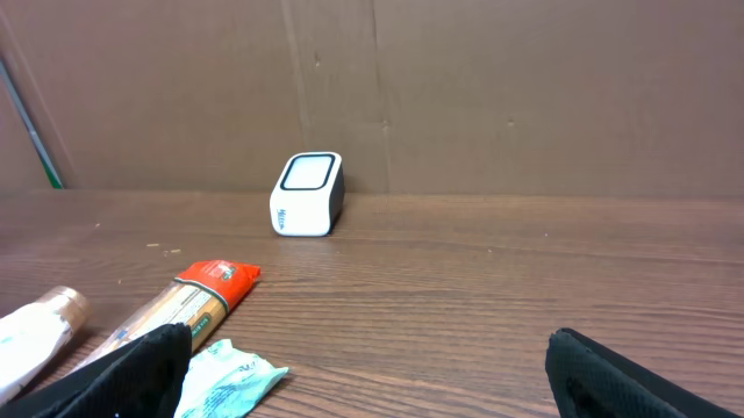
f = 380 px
**How far laterally do the gripper fingers have to travel to be aligned with the teal packet at (x=230, y=376)? A rough figure will do.**
My estimate is 108 mm left.

**What depth would a depth sensor at the camera report for the teal packet at (x=230, y=376)? A rough figure will do.**
292 mm or so.

**In the wrist cam view, is the teal packet at (x=230, y=376) up or down from where the gripper points, and by how much? A rough figure will do.**
170 mm down in the tool frame.

